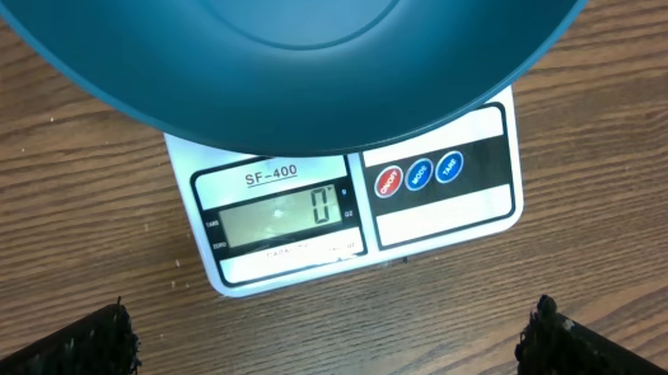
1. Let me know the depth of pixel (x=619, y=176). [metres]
about 0.214 m
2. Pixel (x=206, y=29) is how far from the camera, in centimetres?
about 16.4 cm
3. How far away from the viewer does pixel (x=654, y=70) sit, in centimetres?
about 21.0 cm
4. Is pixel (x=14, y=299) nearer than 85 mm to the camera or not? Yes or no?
no
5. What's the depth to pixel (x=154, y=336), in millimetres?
about 205 mm
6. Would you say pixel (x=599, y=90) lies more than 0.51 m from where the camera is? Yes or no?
no
